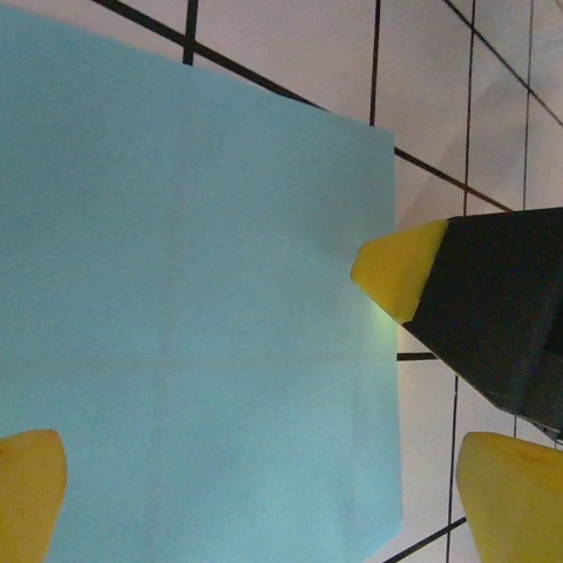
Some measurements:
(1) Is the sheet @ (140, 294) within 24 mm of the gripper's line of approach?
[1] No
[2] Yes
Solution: 1
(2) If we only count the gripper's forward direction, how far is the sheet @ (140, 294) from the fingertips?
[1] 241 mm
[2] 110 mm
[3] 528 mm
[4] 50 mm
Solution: 4
